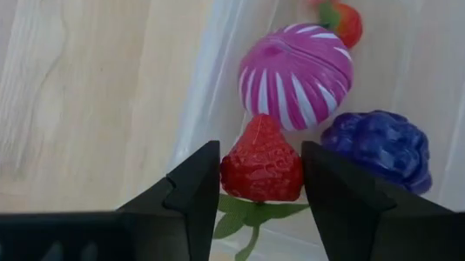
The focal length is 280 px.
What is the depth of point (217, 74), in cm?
16.9
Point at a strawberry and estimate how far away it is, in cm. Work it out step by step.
Pixel: (260, 163)
Edge pixels: (261, 115), (261, 202)
Size in pixels = 202 − 115 = 87 px
Actual size ≈ 3.3 cm
Distance = focal length × actual size / size in pixels = 280 × 3.3 / 87 = 10.6 cm
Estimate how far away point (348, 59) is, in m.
0.12
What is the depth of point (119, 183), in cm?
16.7
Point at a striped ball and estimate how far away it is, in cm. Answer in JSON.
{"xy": [295, 76], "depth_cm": 11.8}
